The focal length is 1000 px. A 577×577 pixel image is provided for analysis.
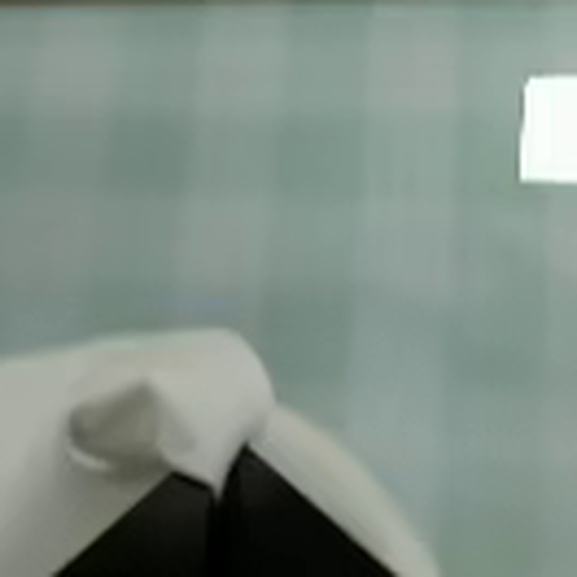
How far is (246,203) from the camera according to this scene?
1.376 ft

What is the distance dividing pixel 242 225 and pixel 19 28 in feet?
0.47

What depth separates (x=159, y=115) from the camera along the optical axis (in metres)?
0.43

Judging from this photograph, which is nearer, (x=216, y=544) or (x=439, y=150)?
(x=216, y=544)

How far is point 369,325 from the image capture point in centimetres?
40.2

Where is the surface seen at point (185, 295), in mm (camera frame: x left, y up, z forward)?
(42, -3, 410)

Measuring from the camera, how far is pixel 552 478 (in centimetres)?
38.3

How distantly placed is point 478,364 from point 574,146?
9.9cm

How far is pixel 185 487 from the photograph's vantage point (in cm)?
17.1

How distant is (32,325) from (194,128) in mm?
109

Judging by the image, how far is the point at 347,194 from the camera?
1.370 ft

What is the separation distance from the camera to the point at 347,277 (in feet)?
1.34

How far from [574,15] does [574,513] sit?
20.5 cm

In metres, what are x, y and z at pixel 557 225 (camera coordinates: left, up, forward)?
(-0.107, 0.025, 0.409)

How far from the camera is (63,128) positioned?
43.5cm

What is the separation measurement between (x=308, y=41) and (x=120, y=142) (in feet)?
0.30

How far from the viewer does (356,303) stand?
0.41 meters

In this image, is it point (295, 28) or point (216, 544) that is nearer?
point (216, 544)

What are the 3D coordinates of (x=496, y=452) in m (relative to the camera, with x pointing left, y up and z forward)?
(-0.078, -0.062, 0.386)

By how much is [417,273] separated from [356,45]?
105mm
